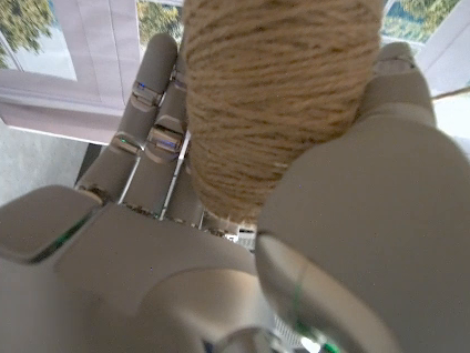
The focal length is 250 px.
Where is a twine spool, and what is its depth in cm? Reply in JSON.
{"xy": [284, 9], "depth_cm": 6.1}
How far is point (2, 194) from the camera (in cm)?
81.6
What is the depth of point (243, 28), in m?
0.07
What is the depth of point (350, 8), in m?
0.06
